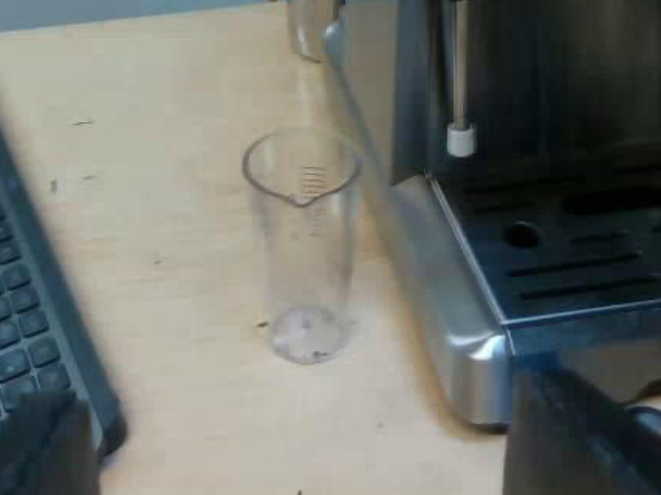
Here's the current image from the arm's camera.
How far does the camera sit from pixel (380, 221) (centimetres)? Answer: 53.2 centimetres
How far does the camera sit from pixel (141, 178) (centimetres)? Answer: 59.3 centimetres
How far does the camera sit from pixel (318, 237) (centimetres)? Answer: 41.9 centimetres
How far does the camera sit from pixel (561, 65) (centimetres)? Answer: 47.6 centimetres
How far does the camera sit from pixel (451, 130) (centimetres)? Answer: 47.2 centimetres
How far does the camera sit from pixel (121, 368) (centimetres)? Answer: 47.7 centimetres
